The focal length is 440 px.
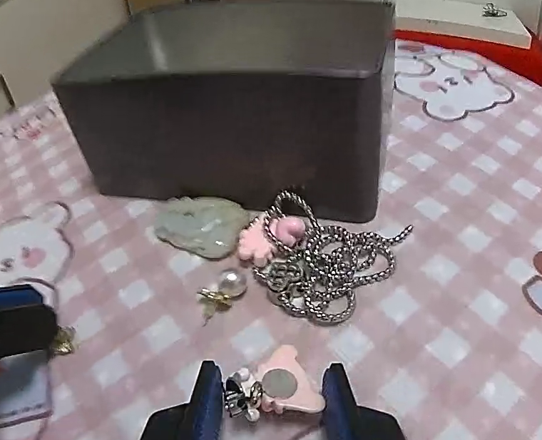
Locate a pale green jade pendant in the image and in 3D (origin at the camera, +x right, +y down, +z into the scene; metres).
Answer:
[200, 227], at (-0.029, 0.003, 0.184)

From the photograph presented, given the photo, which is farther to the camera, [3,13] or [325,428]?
[3,13]

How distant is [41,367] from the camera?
148mm

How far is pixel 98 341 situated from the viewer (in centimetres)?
15.4

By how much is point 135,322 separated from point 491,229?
15.1cm

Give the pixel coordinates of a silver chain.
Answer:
(329, 266)

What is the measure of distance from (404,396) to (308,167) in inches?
3.59

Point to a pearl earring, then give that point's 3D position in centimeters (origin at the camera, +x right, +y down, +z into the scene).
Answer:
(229, 289), at (-1.5, 2.5, 16.0)

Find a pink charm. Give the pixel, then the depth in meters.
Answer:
[259,242], 0.170 meters

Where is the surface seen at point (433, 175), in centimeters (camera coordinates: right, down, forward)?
(7.7, -2.3, 20.0)

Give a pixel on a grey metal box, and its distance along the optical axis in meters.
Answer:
[229, 130], 0.168 meters

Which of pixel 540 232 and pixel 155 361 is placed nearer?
pixel 155 361

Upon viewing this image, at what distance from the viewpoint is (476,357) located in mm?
132

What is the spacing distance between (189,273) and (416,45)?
243 mm

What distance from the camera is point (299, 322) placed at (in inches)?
5.98

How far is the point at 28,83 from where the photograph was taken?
2.617 ft

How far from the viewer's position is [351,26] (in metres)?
0.211

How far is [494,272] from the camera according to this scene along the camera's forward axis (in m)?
0.156

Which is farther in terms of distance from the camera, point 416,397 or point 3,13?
point 3,13

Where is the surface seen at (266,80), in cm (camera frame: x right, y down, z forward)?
(-0.2, -4.9, 14.8)

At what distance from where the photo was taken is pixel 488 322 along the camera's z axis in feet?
0.464

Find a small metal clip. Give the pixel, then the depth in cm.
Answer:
(242,393), 12.5 cm

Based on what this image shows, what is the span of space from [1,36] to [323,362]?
892 millimetres
